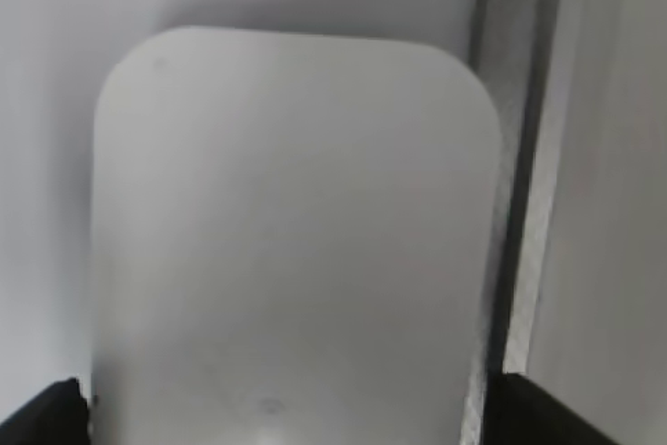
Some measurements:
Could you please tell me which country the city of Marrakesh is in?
Marrakesh is in Morocco.
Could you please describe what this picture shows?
A blurry close-up shows a smooth, pale grey object with rounded corners in front of grey surfaces, with dark gripper tips at the lower left and right edges.
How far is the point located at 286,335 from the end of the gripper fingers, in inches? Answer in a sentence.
Measured from the fingertips, the point located at 286,335 is 0.7 inches away.
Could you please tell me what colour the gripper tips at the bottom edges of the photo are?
They are black.
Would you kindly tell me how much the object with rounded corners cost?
I'm sorry, but its price can't be told from the photo.
